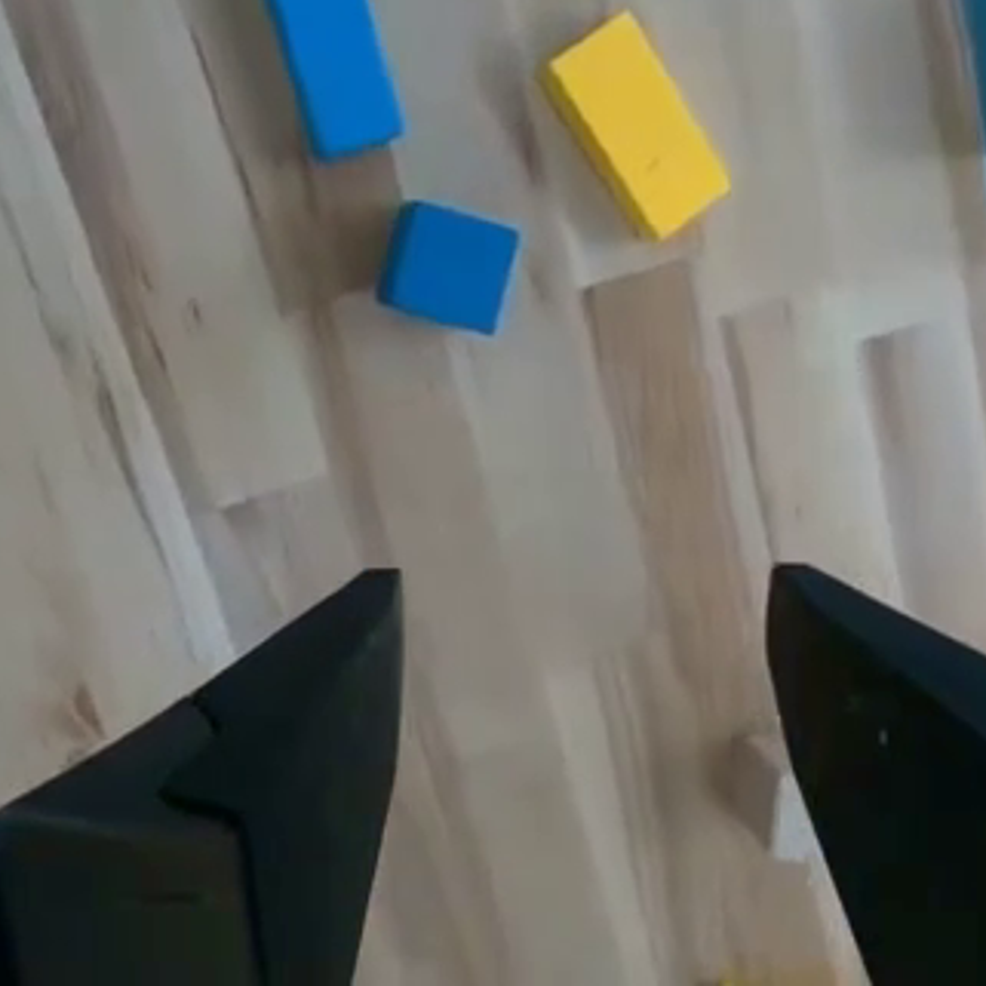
To place the blue cube at (446, 268) at the yellow block at (637, 130), the robot would have to move it horizontally to the right in the image.
If the blue bar were picked up and set down at the yellow block at (637, 130), it would have traveled across the image to the right.
The vertical direction in the image that takes the gripper away from the blue bar is down.
